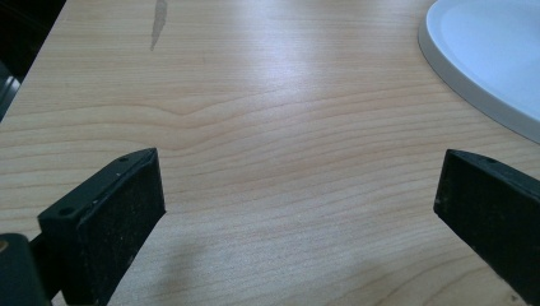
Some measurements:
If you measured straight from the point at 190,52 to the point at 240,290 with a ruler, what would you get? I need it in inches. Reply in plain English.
The straight-line distance between the point at 190,52 and the point at 240,290 is 6 inches.
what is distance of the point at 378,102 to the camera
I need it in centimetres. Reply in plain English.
The point at 378,102 has a depth from the camera of 17 centimetres.
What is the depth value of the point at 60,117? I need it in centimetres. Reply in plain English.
The point at 60,117 lies at roughly 15 centimetres from the camera.
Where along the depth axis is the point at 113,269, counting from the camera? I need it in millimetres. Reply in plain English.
The point at 113,269 sits 65 millimetres from the camera.
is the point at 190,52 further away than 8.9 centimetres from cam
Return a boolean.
True
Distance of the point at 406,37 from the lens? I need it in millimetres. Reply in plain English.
Looking through the camera, the point at 406,37 is about 227 millimetres away.
